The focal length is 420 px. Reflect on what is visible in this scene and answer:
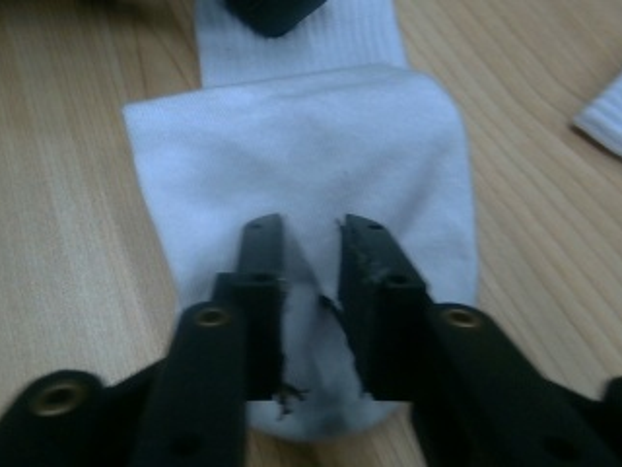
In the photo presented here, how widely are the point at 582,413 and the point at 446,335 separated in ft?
0.064

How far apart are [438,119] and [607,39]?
117mm

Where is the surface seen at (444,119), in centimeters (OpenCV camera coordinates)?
(3.0, -2.6, 10.1)

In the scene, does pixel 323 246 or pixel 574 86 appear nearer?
pixel 323 246

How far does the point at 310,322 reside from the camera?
8.9 centimetres

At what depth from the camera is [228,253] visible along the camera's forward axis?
9.0 cm

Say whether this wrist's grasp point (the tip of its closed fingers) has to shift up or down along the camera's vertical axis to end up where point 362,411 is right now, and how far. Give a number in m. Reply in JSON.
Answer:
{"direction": "down", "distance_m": 0.030}

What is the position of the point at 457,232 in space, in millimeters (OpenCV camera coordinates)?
(34, 0, 101)

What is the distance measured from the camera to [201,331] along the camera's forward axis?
0.062 meters

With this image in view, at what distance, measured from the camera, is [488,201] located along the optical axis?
0.449 ft

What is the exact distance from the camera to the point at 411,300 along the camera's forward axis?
7.1cm

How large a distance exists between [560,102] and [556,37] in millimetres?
31

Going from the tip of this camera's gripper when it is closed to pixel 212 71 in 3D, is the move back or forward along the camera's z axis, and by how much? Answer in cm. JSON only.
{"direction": "forward", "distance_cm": 3.1}

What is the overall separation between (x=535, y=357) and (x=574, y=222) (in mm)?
45

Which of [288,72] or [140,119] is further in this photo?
[288,72]

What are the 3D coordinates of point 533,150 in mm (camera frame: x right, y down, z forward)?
(73, -27, 146)

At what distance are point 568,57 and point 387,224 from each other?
120 millimetres

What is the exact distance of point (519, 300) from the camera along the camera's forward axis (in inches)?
4.93

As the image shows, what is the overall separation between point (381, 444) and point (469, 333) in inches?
1.81

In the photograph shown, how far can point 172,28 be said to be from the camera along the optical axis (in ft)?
0.504

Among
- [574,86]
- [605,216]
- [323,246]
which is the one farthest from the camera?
[574,86]

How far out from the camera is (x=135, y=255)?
0.388 feet

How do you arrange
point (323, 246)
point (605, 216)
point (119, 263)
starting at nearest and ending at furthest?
point (323, 246)
point (119, 263)
point (605, 216)

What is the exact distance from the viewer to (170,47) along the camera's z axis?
0.492 feet

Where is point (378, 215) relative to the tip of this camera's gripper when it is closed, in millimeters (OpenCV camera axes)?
(17, -13, -16)

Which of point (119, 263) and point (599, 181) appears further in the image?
point (599, 181)

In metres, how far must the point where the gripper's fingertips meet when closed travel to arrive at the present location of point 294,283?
0.023
